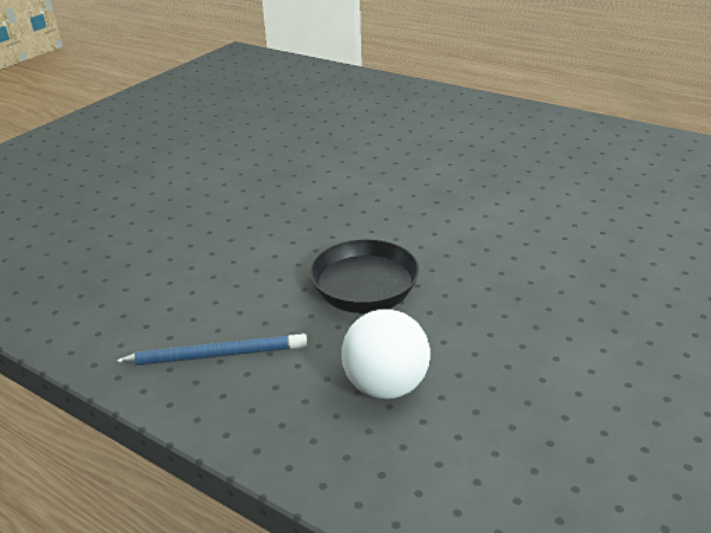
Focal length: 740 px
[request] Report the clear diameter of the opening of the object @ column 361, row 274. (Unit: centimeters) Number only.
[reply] 8
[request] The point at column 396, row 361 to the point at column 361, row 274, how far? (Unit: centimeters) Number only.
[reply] 15
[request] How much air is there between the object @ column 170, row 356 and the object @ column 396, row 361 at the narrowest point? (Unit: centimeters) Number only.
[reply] 4
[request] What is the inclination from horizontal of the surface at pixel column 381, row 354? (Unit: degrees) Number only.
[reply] 50
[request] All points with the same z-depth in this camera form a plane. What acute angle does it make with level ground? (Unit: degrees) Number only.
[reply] 55
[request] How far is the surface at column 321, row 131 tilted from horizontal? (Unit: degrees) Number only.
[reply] 0
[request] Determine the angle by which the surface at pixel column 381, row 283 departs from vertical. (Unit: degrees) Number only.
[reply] 90
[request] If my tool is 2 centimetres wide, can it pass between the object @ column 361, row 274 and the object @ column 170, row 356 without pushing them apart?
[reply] Yes.
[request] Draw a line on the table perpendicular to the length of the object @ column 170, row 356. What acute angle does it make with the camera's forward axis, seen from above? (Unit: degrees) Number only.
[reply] 7
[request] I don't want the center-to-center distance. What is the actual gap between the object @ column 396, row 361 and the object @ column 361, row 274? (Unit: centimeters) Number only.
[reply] 4
